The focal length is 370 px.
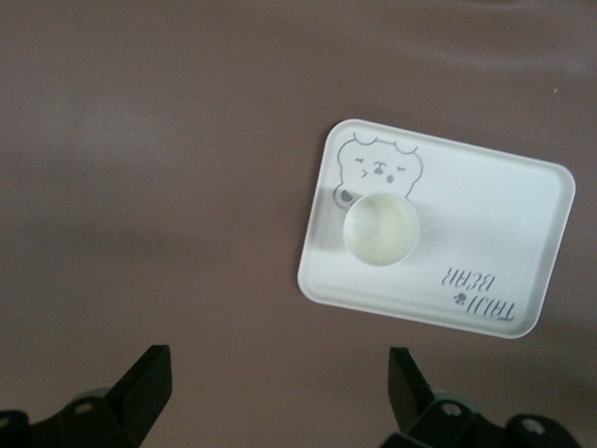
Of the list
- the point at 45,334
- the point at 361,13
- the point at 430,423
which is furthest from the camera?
the point at 45,334

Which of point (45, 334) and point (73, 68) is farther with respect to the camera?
point (45, 334)

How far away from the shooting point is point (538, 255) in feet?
1.491

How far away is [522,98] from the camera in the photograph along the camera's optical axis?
1.427 ft

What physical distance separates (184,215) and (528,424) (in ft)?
1.328

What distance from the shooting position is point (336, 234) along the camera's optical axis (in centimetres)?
44.5

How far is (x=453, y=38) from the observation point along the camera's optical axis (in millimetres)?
426

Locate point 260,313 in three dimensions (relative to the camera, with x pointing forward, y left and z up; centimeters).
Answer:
(45.9, 4.7, -11.1)

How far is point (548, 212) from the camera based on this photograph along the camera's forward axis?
449 mm

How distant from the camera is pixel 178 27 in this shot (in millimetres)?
420

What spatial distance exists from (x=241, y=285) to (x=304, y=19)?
31.9 centimetres

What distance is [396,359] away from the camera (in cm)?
13.7

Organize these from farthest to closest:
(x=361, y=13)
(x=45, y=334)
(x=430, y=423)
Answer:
(x=45, y=334)
(x=361, y=13)
(x=430, y=423)

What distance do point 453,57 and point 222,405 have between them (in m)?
0.512

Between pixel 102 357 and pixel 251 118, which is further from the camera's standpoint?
pixel 102 357

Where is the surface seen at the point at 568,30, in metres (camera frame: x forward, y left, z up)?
(0.428, -0.316, 0.227)

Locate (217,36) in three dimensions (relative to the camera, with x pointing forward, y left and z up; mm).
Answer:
(422, 92, 213)

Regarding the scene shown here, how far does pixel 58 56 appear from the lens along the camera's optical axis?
422 mm

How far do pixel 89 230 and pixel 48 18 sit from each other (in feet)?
0.792

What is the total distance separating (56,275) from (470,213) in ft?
1.672

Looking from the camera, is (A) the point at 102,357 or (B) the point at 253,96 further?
(A) the point at 102,357

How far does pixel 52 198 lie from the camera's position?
17.31 inches

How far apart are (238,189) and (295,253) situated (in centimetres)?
10.3
